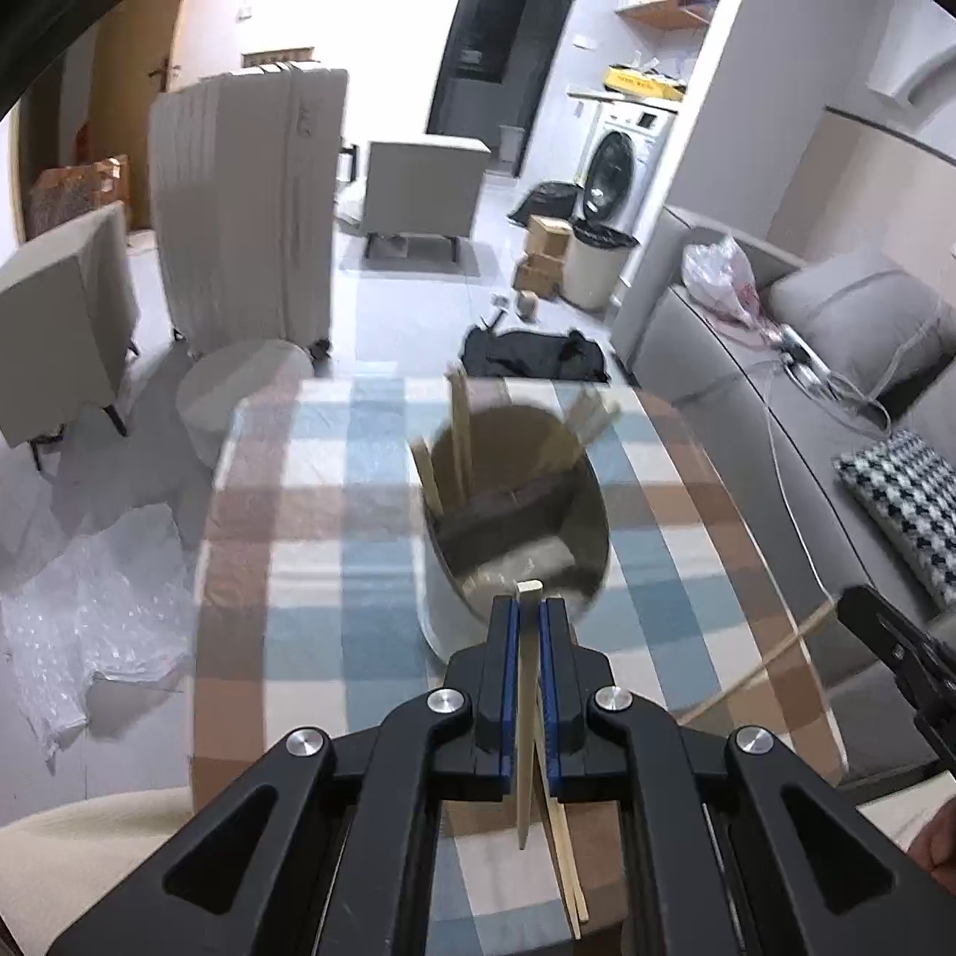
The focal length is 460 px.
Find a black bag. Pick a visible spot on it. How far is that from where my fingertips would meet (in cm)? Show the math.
Where the fingertips would meet: pixel (524, 620), depth ~ 13.1 cm
Black bag: pixel (520, 353), depth ~ 109.7 cm
Forward = object depth - fingertip depth = 109.7 - 13.1 = 96.6 cm
Right of the fingertips ~ -1.2 cm
Down from the fingertips ~ -40.7 cm
Distance = sqrt(forward**2 + right**2 + down**2) = sqrt(96.6**2 + (-1.2)**2 + (-40.7)**2) = 104.8 cm
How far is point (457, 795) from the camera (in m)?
0.063
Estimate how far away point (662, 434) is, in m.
0.578
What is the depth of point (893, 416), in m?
0.807
